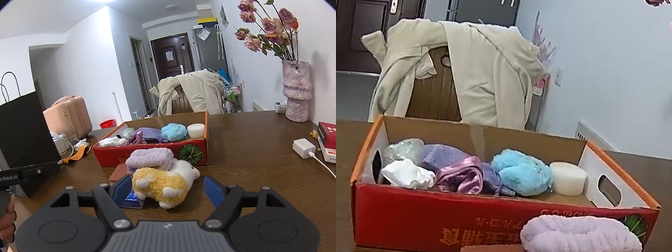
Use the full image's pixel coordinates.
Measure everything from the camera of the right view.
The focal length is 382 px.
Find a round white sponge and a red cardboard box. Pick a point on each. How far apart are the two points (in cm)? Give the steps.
Round white sponge: pixel (569, 178), depth ≈ 53.4 cm
Red cardboard box: pixel (470, 224), depth ≈ 35.1 cm
Gap across the image ≈ 13.8 cm
Depth gap = 53.4 - 35.1 = 18.3 cm
Straight-line distance = √(gap across the image² + depth gap²) = √(13.8² + 18.3²) = 22.9 cm
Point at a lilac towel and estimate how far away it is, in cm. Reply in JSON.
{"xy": [579, 244], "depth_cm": 29.9}
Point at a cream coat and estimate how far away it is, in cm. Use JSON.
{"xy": [460, 71], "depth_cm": 115.4}
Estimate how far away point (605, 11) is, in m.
1.461
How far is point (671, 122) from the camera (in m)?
1.024
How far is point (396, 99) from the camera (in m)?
1.118
